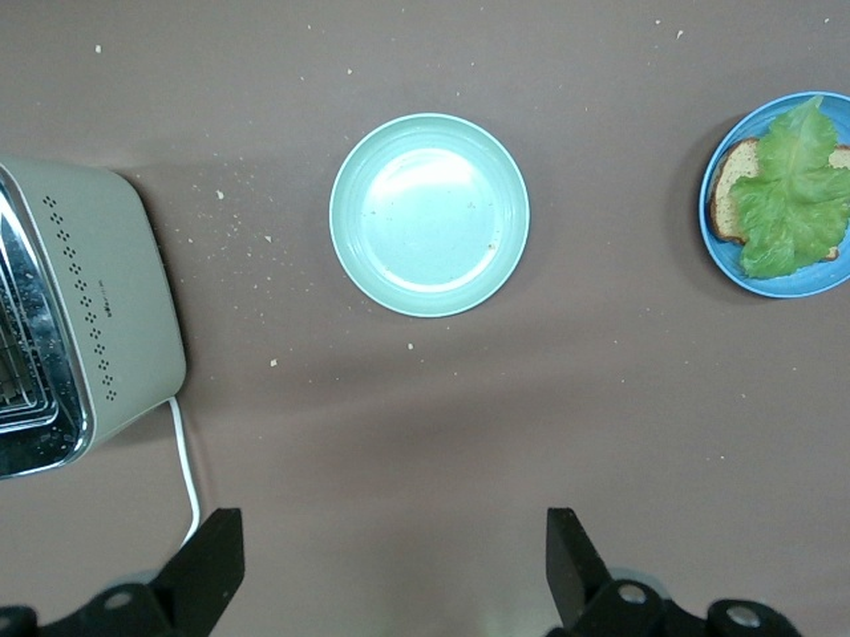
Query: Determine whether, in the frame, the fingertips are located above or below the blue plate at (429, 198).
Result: below
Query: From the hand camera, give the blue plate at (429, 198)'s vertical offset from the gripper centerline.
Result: up: 0.158 m
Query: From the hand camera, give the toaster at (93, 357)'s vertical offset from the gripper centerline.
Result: up: 0.015 m
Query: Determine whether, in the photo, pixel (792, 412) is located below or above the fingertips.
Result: above
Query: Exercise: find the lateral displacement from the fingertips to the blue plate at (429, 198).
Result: right: 0.010 m
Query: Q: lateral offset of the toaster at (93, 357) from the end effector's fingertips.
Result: left: 0.255 m
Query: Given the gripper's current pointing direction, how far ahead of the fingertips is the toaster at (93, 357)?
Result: 0.240 m
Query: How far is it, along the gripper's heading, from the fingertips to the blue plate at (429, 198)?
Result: 0.375 m
